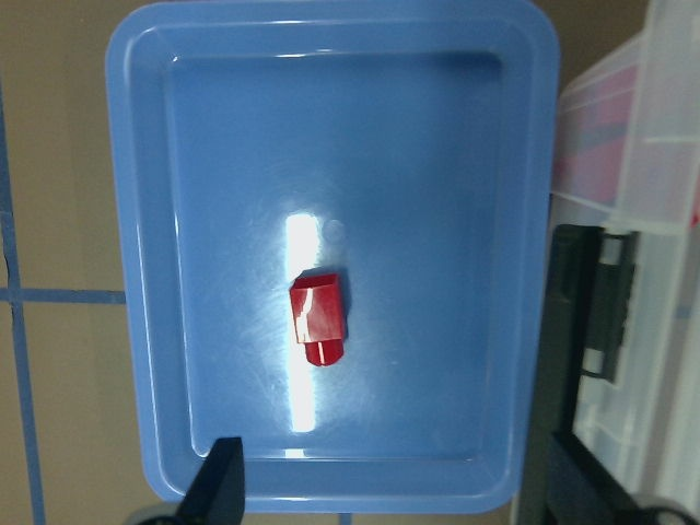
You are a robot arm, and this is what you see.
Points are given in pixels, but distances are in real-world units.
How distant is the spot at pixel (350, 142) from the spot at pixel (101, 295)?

Approximately 20.2 centimetres

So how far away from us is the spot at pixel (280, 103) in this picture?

Approximately 32.1 centimetres

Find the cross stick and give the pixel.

There isn't a cross stick in this view.

